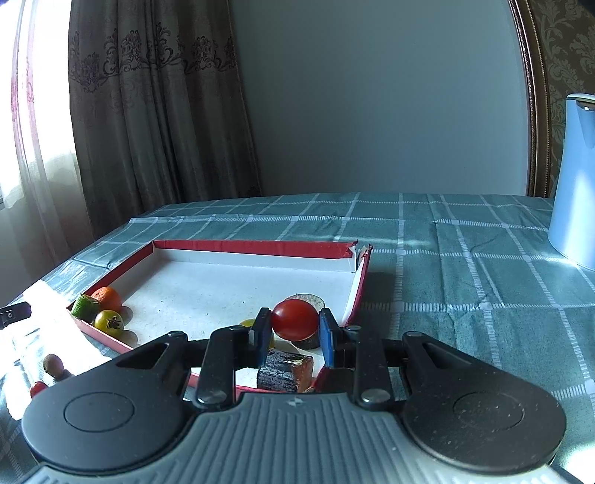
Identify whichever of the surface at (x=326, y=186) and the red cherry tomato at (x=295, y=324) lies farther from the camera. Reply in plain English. Given the surface at (x=326, y=186) and the red cherry tomato at (x=295, y=324), the farther one from the lens is the surface at (x=326, y=186).
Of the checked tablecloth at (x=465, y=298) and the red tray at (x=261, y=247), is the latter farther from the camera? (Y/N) Y
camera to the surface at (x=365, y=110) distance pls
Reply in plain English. From the lens, the surface at (x=365, y=110) is about 97.9 centimetres away.
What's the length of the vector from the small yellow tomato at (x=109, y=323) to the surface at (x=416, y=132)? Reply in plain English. The straight-line distance between the small yellow tomato at (x=109, y=323) and the surface at (x=416, y=132) is 106.1 centimetres.
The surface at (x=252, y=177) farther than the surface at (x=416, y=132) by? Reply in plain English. Along the optical axis, the surface at (x=252, y=177) is offset behind the surface at (x=416, y=132) by 48.1 centimetres.
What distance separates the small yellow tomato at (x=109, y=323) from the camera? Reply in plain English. The small yellow tomato at (x=109, y=323) has a depth from the camera of 23.2 centimetres.
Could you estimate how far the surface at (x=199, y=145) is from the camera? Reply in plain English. From where the picture was taken, the surface at (x=199, y=145) is about 111.8 centimetres away.
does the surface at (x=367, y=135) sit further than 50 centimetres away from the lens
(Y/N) Y
